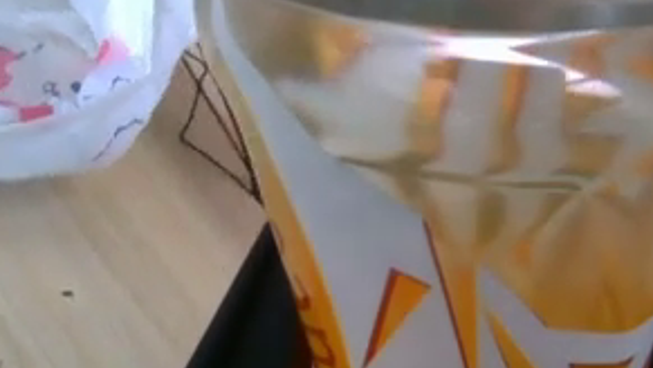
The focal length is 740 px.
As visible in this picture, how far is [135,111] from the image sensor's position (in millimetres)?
406

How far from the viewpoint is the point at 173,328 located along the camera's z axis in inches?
15.81

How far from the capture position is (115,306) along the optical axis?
1.263ft

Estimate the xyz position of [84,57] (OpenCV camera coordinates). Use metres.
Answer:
(-0.152, -0.077, 0.483)

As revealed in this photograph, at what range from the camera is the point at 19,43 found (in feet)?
1.589

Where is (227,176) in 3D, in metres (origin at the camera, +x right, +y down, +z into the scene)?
(-0.079, -0.004, 0.598)

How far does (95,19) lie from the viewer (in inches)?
18.48

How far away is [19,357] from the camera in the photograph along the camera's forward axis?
317mm

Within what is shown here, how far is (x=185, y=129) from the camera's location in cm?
60.5

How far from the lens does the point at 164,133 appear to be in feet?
1.897

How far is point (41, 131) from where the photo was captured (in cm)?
36.1

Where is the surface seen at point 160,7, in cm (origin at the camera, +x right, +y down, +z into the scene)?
(-9.7, -10.1, 45.0)
